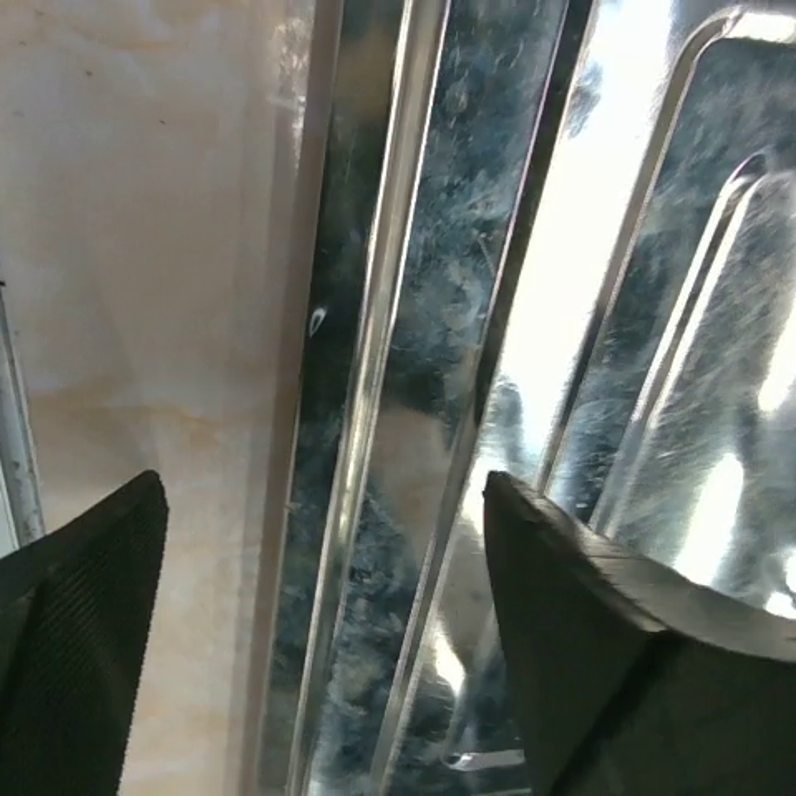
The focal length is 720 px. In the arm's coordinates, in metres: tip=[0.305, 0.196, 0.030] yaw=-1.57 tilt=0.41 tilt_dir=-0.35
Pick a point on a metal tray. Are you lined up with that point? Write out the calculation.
Metal tray: at (665, 264)
Spot straight below the gripper: (316, 462)
Gap right in the picture ~ 0.068 m
Gap up in the picture ~ 0.045 m
Picture right, in the arm's axes = (cos(yaw), sin(yaw)) = (cos(-1.57), sin(-1.57)) = (0.001, -1.000)
Picture up, in the arm's axes = (-sin(yaw), cos(yaw)) = (1.000, 0.001)
Move = gap right * picture right + gap up * picture up = 0.068 * (0.001, -1.000) + 0.045 * (1.000, 0.001) = (0.045, -0.068) m
Target = tip + move = (0.305, 0.196) + (0.045, -0.068) = (0.350, 0.128) m
Length of the move = sqrt(0.045**2 + (-0.068)**2) = 0.082 m
Lined up (within 0.02 m)? 0.082 >= 0.02, so no
